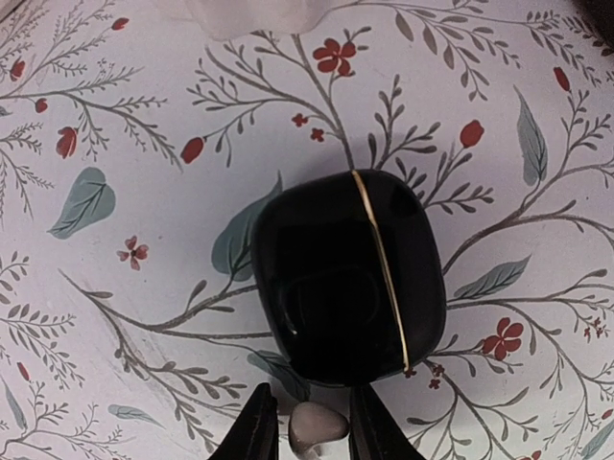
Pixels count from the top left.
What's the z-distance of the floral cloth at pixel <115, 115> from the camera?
about 9 centimetres
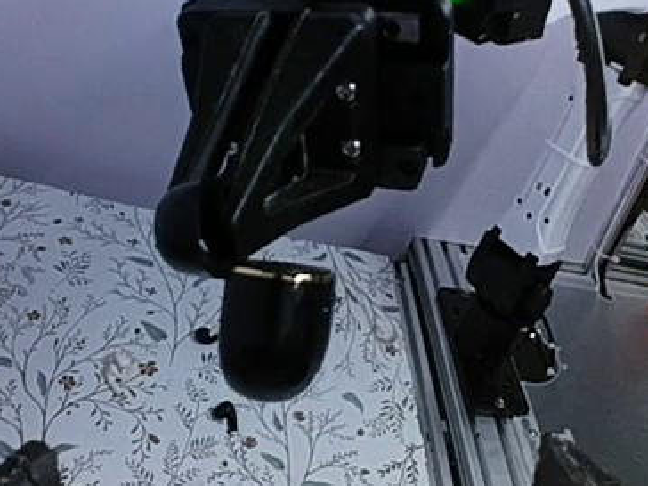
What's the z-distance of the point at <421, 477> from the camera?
about 50 centimetres
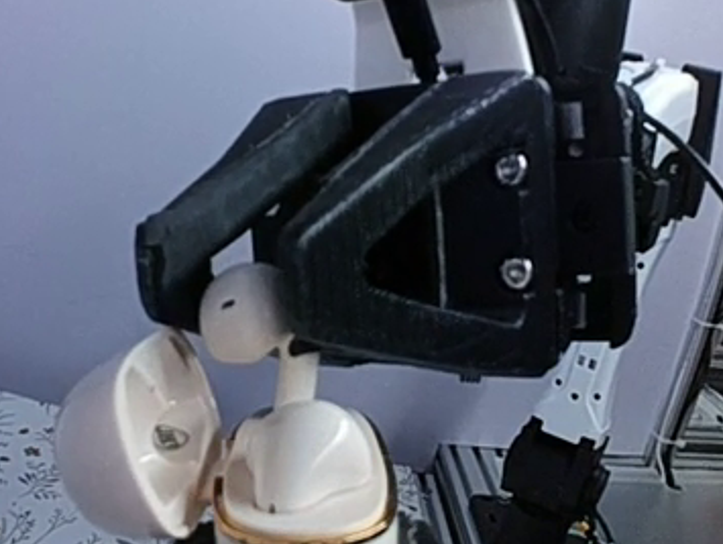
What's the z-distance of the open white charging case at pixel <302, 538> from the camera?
about 7 centimetres
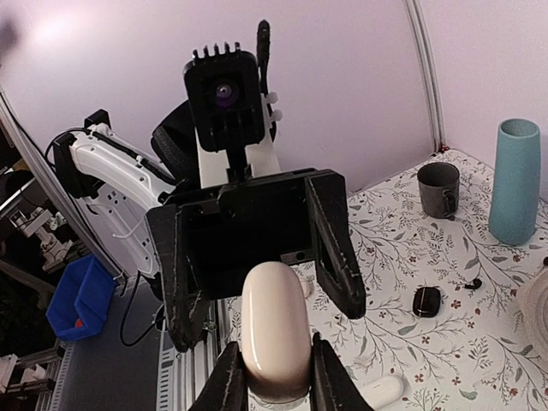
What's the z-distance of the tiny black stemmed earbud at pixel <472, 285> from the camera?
about 39 centimetres
